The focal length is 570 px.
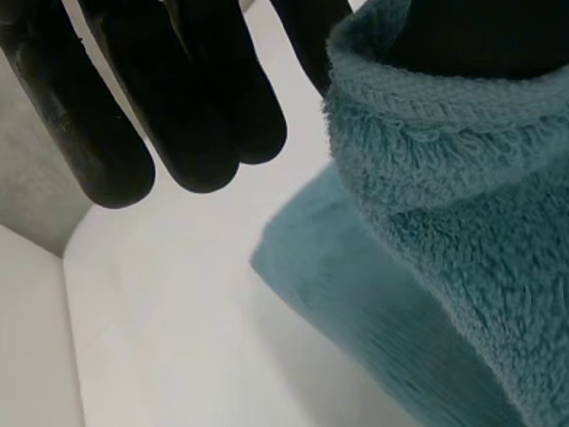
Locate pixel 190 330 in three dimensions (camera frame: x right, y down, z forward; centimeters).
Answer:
(-6.2, 7.7, 37.9)

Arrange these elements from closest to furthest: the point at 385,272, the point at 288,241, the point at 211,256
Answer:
the point at 385,272 → the point at 288,241 → the point at 211,256

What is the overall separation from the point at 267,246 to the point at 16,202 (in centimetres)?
43.1

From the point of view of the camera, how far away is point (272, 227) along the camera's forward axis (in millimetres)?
356

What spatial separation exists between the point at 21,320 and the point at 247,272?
0.242 m

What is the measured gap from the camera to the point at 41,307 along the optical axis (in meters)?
0.529

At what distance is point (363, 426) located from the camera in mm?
247

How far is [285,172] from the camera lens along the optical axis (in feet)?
1.340

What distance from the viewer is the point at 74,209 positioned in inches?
26.92

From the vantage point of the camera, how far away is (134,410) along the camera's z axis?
1.233ft

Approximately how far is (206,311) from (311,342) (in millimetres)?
105

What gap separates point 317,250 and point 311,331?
45mm

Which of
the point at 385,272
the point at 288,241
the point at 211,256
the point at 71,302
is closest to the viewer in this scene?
the point at 385,272

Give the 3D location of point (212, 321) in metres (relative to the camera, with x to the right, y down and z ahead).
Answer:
(-0.046, 0.069, 0.365)

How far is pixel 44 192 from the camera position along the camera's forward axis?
662mm

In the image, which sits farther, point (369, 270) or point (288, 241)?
point (288, 241)

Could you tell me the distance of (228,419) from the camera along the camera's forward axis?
306 mm

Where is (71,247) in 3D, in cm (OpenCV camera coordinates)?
(-24.9, 4.0, 66.1)

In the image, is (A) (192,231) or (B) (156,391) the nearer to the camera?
(B) (156,391)

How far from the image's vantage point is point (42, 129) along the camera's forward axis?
63.8 cm

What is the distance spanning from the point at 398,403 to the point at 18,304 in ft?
1.286

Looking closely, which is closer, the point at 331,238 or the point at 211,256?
the point at 331,238

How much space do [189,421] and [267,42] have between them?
1.279 ft
